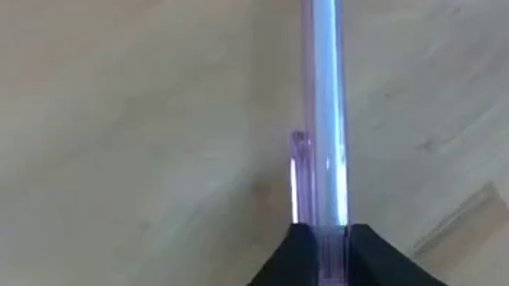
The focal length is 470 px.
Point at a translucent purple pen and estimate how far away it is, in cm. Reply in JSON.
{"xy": [318, 142], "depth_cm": 10.4}
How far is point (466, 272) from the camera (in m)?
0.107
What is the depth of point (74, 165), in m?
0.101
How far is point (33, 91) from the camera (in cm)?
10.1
